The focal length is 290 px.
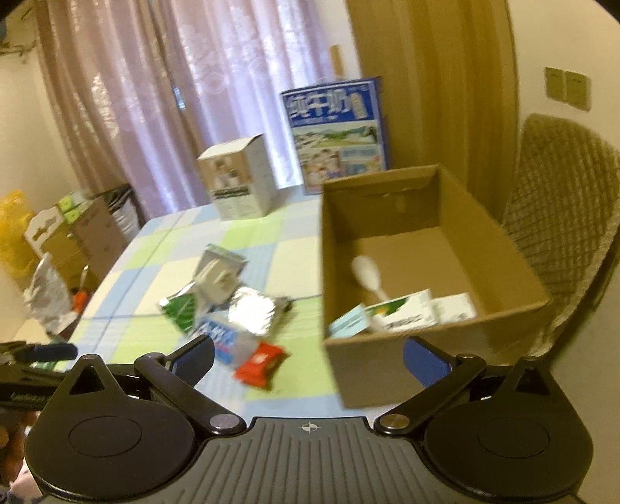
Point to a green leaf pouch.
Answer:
[179, 310]

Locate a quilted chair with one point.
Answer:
(562, 217)

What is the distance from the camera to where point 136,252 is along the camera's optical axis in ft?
2.36

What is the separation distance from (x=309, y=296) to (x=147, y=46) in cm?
162.9

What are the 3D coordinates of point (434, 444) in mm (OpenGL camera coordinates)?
(25, -36, -47)

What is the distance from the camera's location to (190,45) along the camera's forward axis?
1.10m

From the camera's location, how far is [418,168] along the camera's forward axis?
444mm

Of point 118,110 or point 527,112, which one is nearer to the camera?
point 527,112

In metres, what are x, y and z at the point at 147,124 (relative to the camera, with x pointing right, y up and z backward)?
(-0.936, 0.831, -1.337)

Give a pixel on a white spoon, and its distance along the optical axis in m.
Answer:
(366, 273), 0.442 m

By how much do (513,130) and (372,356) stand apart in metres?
0.90

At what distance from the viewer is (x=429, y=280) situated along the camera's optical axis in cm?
42.4

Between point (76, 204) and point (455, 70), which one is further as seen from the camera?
point (76, 204)

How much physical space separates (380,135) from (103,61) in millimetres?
1728

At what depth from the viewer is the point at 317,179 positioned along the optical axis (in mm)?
702

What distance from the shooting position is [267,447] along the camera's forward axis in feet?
0.16

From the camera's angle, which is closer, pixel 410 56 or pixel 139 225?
pixel 410 56

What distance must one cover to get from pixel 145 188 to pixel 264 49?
1.10m

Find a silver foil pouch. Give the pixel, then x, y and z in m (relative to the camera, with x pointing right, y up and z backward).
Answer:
[253,310], at (-0.081, -0.061, -0.410)

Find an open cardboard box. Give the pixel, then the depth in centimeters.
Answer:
[337, 372], 24.4 centimeters

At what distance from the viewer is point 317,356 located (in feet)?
1.21

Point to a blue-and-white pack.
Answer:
(218,335)

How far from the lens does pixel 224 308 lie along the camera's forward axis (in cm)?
48.0
